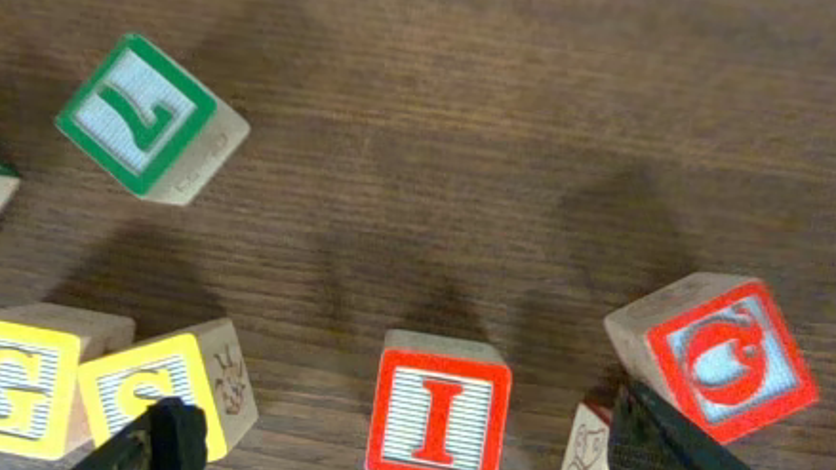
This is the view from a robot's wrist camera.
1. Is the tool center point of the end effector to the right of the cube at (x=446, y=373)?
No
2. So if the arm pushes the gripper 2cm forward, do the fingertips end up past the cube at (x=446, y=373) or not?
No
